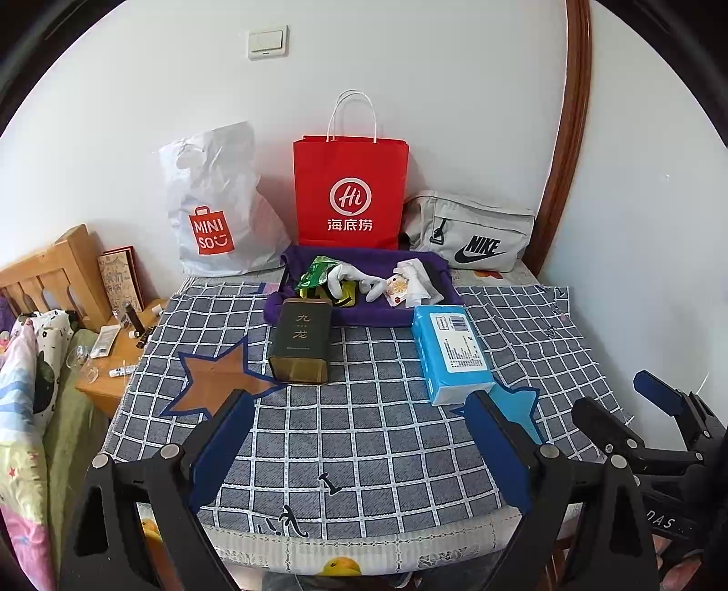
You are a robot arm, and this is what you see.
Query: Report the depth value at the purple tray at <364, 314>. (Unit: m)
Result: around 0.468 meters
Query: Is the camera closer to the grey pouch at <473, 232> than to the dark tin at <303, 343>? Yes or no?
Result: no
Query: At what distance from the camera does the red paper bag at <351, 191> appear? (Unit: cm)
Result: around 53.0 centimeters
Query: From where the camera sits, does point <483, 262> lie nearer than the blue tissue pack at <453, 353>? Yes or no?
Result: no
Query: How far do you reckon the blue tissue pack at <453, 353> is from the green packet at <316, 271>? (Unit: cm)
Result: around 28.5 centimeters
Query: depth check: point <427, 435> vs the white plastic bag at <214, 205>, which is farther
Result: the white plastic bag at <214, 205>
